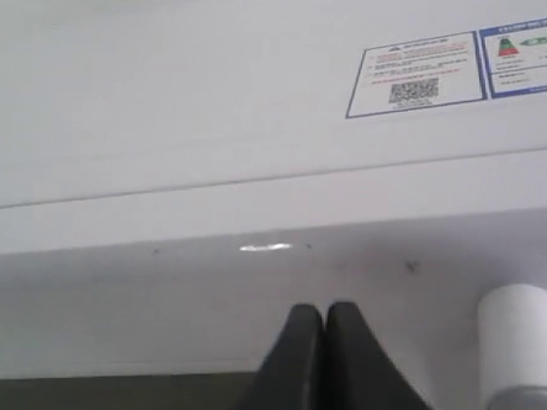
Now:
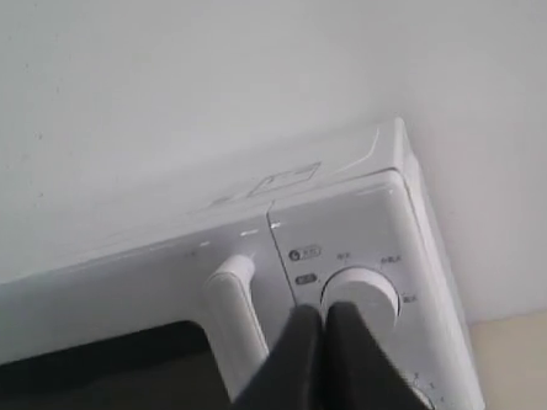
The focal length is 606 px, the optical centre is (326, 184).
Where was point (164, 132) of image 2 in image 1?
out of view
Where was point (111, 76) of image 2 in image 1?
out of view
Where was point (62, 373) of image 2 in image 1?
[108, 404]
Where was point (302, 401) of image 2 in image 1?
on the gripper
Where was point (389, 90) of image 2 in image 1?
out of view
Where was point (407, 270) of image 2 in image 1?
out of view
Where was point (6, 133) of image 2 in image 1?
out of view
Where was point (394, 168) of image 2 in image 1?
out of view
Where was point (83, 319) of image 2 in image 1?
[151, 338]
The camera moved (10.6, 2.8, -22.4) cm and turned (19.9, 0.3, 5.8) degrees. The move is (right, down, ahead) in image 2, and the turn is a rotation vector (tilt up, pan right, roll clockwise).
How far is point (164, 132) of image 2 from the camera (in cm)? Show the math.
Same point in image 1: out of view, so can't triangulate
Depth ~ 68.0 cm
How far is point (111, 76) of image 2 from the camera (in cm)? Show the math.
Same point in image 1: out of view, so can't triangulate
Depth ~ 66.7 cm
